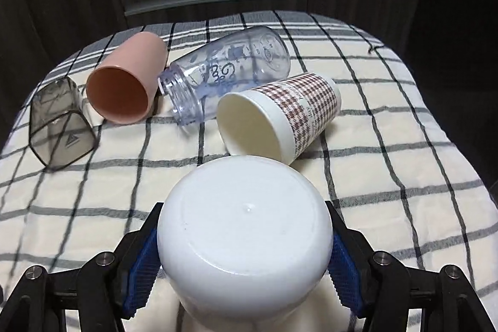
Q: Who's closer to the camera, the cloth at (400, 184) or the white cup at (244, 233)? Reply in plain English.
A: When the cloth at (400, 184) and the white cup at (244, 233) are compared by distance to the camera, the closer is the white cup.
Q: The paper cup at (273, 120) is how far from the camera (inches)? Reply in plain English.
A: Relative to the camera, the paper cup at (273, 120) sits at a depth of 6.4 inches.
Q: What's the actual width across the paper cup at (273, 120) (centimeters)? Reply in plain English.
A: The paper cup at (273, 120) measures 5.8 centimeters across.
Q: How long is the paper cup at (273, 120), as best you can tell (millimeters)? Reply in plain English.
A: The longest measurement of the paper cup at (273, 120) is around 104 millimeters.
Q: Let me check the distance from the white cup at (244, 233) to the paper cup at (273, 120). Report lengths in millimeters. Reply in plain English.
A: The estimated distance from the paper cup at (273, 120) to the white cup at (244, 233) is 97 millimeters.
